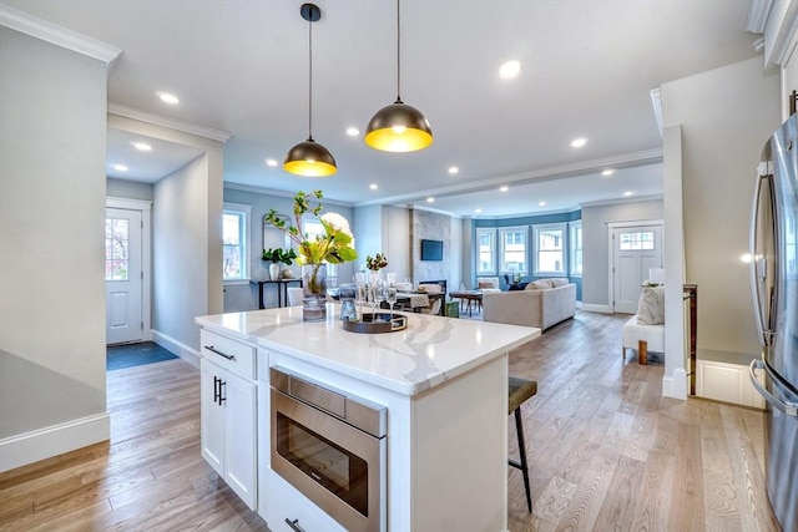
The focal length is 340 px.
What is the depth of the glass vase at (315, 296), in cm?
191.6
